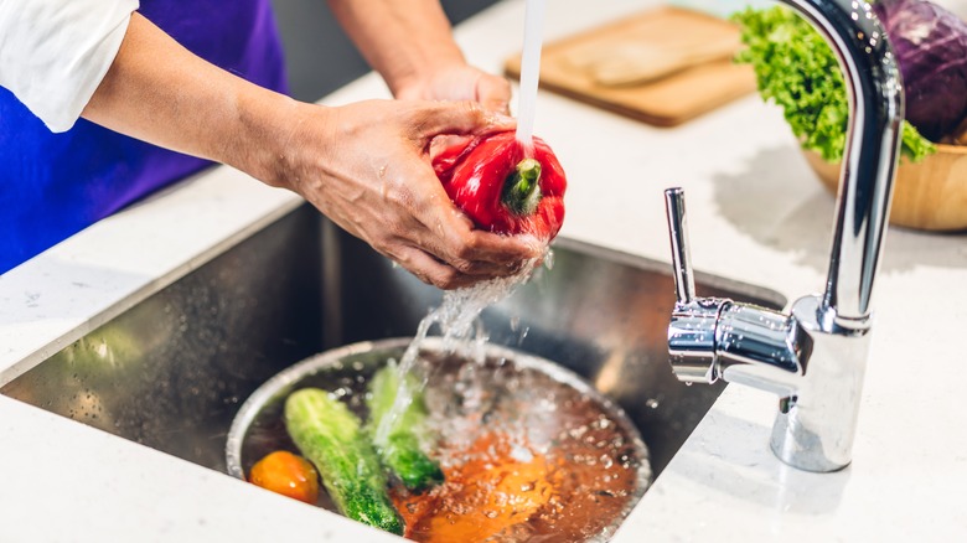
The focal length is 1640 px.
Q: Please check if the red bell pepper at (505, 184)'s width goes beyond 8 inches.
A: no
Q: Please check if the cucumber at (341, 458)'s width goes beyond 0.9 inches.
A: yes
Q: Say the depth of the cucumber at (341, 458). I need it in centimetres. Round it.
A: Its depth is about 112 centimetres.
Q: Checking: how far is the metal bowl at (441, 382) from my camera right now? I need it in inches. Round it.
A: The depth is 49 inches.
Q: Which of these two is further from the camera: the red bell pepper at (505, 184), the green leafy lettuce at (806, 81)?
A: The green leafy lettuce lies farther out.
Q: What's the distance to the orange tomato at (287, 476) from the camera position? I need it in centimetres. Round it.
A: Around 109 centimetres.
